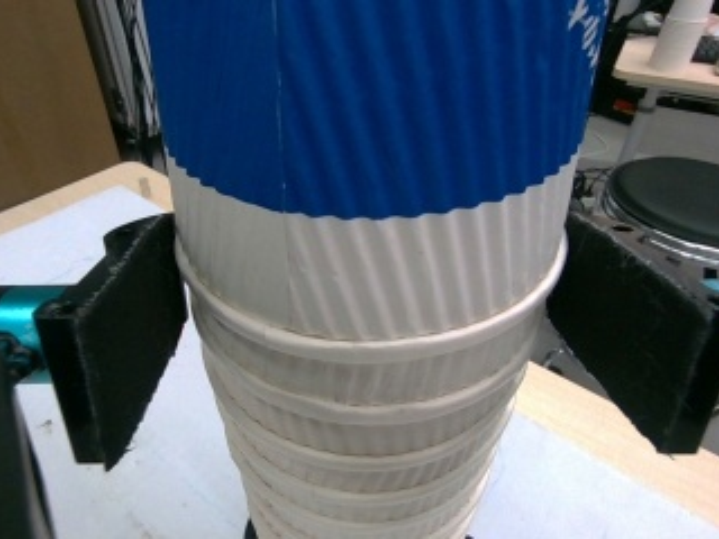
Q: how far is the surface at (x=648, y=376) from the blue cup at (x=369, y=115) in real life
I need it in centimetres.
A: ~6.6cm
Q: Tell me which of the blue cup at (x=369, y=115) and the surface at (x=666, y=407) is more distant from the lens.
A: the surface at (x=666, y=407)
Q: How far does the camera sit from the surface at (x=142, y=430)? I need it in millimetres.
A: ~372mm
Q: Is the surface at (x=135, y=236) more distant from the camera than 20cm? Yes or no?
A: no
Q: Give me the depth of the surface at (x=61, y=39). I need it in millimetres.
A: ~1613mm
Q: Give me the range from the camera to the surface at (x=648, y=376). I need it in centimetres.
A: ~8.5cm
